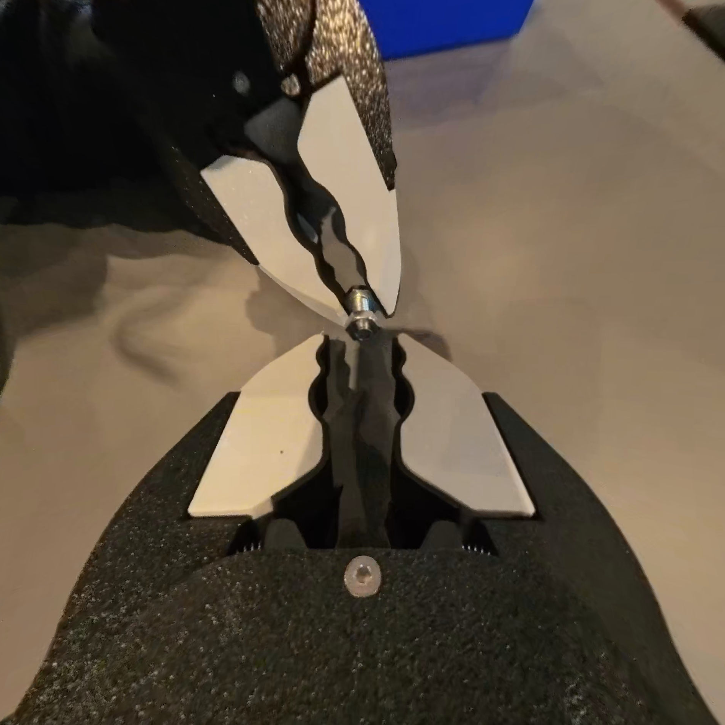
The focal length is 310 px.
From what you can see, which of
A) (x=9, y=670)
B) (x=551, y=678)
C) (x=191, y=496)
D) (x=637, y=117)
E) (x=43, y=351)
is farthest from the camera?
(x=637, y=117)

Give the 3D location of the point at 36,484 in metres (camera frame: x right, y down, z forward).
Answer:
(-0.147, 0.055, 0.139)

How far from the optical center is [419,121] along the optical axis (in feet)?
0.752

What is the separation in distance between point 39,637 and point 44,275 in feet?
0.578

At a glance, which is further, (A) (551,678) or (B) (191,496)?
(B) (191,496)

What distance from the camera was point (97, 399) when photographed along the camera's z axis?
0.500 ft

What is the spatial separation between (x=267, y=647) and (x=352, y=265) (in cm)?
17.1

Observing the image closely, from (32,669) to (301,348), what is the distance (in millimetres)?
158

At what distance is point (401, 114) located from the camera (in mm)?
231

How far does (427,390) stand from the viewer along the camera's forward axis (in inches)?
3.69

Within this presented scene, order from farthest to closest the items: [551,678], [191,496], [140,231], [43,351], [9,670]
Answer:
[140,231]
[43,351]
[9,670]
[191,496]
[551,678]

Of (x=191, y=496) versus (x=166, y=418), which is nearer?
(x=191, y=496)

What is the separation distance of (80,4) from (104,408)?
19.0 cm

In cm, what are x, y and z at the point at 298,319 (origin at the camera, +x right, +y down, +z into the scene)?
(-3.6, -2.4, 17.0)

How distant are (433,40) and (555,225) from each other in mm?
191

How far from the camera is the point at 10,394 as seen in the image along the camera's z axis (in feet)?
0.500

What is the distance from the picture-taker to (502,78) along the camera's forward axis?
248 millimetres

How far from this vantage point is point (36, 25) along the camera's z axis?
0.470 ft

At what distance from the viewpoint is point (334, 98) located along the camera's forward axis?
0.112m

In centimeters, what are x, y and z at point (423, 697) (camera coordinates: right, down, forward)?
(0.7, 4.1, 3.7)

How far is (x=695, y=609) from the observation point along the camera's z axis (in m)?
0.125

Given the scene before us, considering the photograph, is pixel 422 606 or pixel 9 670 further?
pixel 9 670
